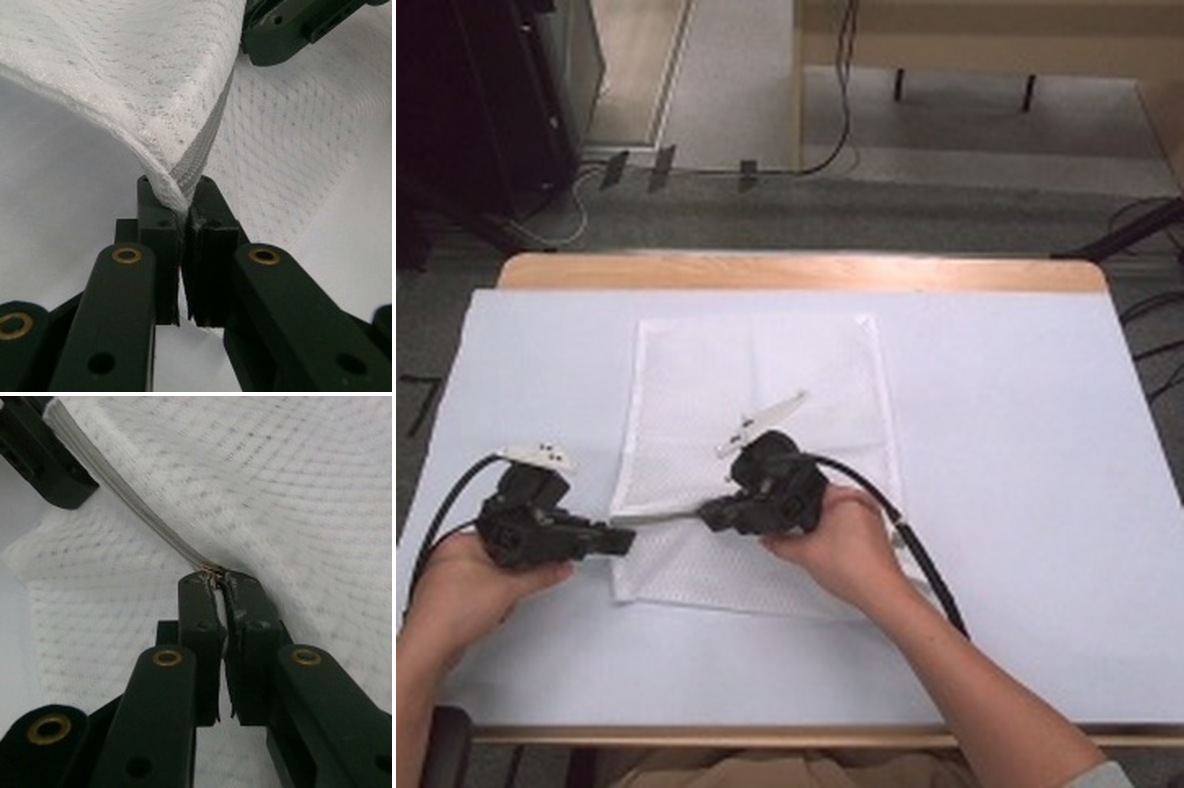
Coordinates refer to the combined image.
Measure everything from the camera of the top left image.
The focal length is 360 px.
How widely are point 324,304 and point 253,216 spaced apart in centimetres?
9.0

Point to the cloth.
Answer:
(118, 66)

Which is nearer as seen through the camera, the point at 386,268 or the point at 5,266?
the point at 5,266

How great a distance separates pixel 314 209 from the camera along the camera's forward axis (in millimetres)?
178

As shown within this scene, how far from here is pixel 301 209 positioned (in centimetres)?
17.3

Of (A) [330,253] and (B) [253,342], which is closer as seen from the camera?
(B) [253,342]

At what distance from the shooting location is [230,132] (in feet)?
0.54

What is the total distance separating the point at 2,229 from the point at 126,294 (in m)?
0.07

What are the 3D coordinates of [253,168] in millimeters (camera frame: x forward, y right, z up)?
(165, 25, 12)

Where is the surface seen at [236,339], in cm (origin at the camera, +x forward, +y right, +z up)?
(7.8, 0.8, -3.1)

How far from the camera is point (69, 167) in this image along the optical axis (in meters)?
0.12

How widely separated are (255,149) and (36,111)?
0.319ft

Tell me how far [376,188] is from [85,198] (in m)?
0.16

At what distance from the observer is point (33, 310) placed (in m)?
0.06

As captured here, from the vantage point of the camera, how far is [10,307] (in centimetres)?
5.9

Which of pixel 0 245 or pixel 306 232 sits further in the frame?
pixel 306 232

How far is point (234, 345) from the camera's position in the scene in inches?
3.08

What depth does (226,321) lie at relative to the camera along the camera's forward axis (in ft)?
0.27
